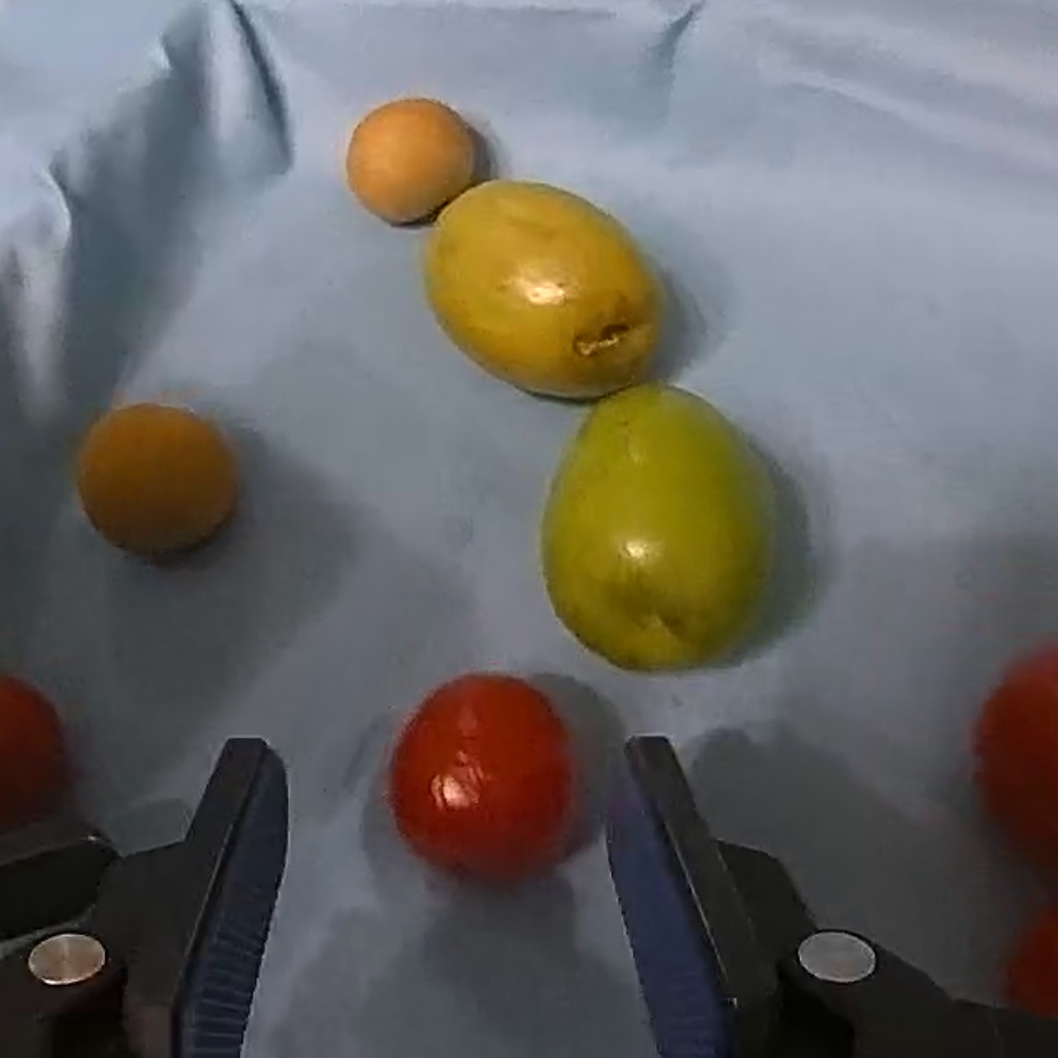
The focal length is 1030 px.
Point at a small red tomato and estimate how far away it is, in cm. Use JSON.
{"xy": [480, 760], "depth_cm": 12.5}
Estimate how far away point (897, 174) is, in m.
0.176
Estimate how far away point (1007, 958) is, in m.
0.114
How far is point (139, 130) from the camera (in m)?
0.202
